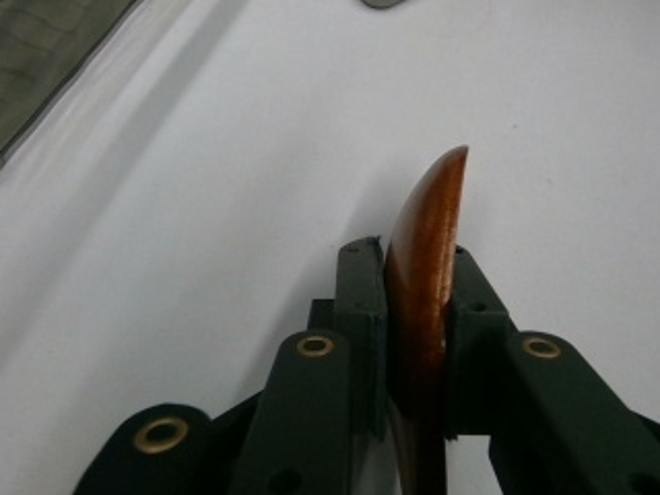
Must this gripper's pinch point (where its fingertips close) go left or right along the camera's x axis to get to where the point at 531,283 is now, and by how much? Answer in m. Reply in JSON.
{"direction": "right", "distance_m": 0.036}

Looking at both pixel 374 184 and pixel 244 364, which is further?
pixel 374 184

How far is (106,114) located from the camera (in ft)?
0.441

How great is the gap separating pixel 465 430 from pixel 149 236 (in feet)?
0.293

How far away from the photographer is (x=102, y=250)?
11.7cm

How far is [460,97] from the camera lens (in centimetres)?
14.2

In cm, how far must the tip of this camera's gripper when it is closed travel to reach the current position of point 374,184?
3.0

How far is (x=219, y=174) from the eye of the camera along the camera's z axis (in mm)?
127

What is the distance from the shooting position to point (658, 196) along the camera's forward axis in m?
0.129

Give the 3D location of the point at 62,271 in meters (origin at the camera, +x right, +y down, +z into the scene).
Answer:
(-0.065, 0.006, 0.114)

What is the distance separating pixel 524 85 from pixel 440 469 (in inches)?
4.97

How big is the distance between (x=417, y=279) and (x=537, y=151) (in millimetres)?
82

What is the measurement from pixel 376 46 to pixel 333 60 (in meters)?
0.016

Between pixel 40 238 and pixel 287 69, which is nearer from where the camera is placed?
pixel 40 238

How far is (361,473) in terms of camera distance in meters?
0.082

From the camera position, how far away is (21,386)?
0.103 meters

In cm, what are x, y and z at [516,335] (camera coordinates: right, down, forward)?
(3.0, 1.4, 7.1)

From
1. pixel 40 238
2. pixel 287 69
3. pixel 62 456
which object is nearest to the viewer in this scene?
pixel 62 456

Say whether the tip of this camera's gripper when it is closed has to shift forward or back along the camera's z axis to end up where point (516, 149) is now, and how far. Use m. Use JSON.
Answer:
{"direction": "forward", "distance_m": 0.022}

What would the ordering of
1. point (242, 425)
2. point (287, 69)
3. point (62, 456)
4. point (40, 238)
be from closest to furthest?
point (242, 425) < point (62, 456) < point (40, 238) < point (287, 69)

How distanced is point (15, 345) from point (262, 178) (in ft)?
0.231

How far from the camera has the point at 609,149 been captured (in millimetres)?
136

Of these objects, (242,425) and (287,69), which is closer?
(242,425)

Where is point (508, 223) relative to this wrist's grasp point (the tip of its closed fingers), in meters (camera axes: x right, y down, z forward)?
(0.033, -0.014, 0.011)

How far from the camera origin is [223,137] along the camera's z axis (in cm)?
13.3

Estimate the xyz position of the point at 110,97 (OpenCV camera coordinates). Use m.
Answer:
(-0.065, -0.044, 0.137)
